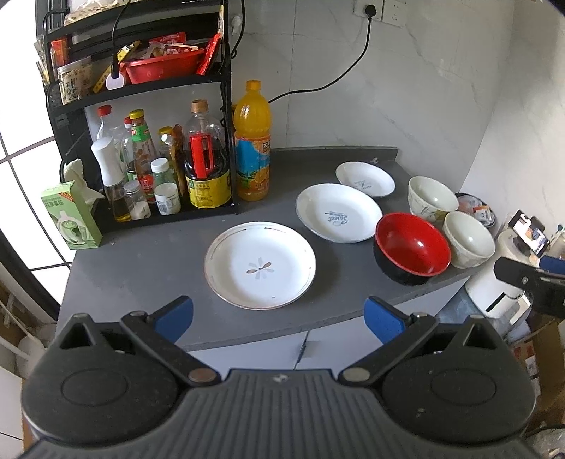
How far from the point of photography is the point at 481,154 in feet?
3.17

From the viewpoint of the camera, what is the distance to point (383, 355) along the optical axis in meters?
0.07

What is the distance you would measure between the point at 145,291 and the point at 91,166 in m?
0.43

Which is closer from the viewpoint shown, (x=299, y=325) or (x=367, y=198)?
(x=299, y=325)

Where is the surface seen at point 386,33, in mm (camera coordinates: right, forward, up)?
(311, 557, 593)

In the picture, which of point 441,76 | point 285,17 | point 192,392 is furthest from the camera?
point 441,76

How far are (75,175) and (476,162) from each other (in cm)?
159.4

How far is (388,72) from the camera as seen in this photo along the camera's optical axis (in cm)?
65.5

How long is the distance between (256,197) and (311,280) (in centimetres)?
28.6

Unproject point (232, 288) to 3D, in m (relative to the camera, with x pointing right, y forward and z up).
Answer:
(-0.087, 0.465, -0.095)

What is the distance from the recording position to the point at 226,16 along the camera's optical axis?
37.1 cm

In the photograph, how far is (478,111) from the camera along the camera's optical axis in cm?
81.5

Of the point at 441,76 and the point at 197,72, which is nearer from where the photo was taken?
the point at 197,72

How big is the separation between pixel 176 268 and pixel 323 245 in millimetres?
313

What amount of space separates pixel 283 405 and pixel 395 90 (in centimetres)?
90.8

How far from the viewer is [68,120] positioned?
43.3 cm

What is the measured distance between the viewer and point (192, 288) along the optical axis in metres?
0.47

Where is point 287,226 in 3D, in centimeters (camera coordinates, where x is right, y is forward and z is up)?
(1.6, 60.0, 2.0)

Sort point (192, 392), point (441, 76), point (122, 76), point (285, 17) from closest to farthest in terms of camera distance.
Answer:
point (192, 392), point (122, 76), point (285, 17), point (441, 76)

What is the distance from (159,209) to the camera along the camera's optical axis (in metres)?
0.58

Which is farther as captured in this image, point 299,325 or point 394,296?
point 394,296

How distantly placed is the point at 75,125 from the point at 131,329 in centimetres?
68.0

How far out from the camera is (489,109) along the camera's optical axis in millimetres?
817
